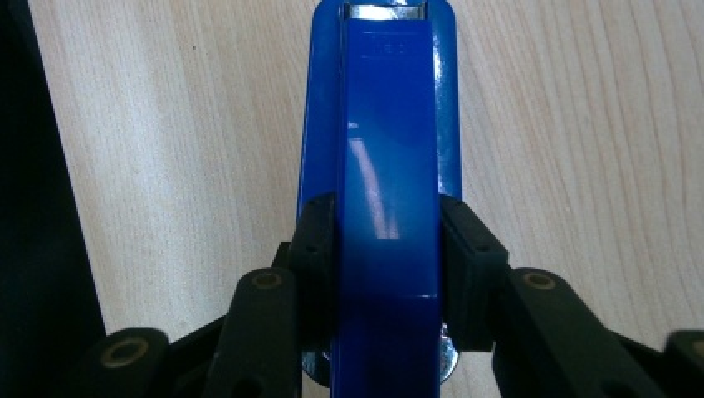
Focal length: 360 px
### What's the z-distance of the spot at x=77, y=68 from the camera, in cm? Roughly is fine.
13 cm

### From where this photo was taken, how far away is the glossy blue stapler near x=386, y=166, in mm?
84 mm

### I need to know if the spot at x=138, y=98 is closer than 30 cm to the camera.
yes

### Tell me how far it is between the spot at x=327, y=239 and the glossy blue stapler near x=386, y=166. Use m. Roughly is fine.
0.02 m

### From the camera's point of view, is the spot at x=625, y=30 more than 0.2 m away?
no

